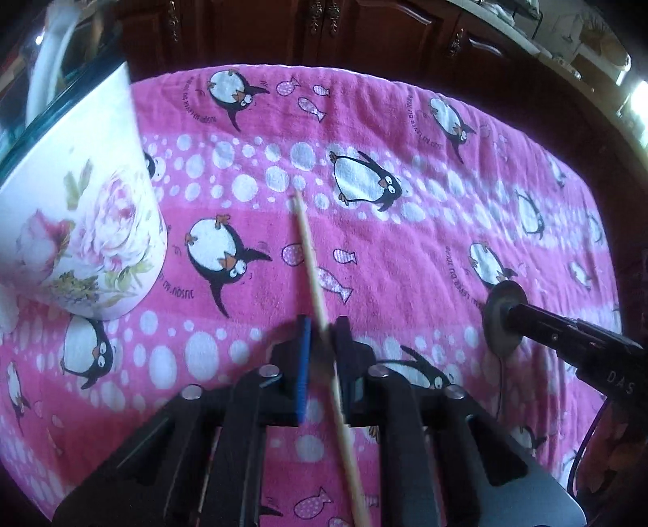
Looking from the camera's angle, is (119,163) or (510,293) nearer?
(119,163)

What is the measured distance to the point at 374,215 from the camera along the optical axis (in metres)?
0.16

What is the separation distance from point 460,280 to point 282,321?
0.388 feet

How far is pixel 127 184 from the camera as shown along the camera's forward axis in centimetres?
7.6

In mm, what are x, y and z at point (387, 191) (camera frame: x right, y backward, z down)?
(49, -174, -54)

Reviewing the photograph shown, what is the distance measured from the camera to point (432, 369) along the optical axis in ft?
0.39

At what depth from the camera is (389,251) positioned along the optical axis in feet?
0.50

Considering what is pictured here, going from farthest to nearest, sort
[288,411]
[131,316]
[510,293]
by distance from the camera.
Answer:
[510,293] → [131,316] → [288,411]

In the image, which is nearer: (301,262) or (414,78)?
(301,262)

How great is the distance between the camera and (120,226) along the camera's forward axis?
79mm

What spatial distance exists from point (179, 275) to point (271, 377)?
88 mm

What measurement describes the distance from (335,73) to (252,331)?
0.673ft

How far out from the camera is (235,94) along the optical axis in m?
0.16

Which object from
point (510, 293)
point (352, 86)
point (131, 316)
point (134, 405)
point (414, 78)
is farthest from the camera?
point (414, 78)

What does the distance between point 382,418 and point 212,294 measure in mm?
102

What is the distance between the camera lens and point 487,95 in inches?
24.72

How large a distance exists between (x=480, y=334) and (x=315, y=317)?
10.7 cm

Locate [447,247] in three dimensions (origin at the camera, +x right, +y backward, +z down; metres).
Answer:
(0.091, -0.162, -0.013)

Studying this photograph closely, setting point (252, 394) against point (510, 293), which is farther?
point (510, 293)

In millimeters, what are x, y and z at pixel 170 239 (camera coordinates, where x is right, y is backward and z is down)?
(-94, -137, -16)

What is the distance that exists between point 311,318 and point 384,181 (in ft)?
0.38

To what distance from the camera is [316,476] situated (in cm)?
8.8

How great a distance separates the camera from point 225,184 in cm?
15.8
